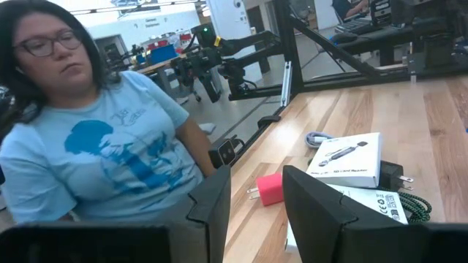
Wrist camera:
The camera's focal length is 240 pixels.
Report the horizontal and vertical correction that brings the gripper in line with the pink plug-in charger @ (268, 183). [mm] A rough figure will do. Write numbers in words.
thirty-nine millimetres to the right, then one hundred thirty-three millimetres down

In a straight line, how far is the white Acer card-reader box @ (345, 164) from the fingertips? [mm] A rough figure will do. Write numbers in words.
two hundred thirty-eight millimetres

what's the forward distance to the pink plug-in charger @ (268, 183) from the fingertips along the approach axis
[mm] A rough figure will do. Write numbers in words.
two hundred one millimetres

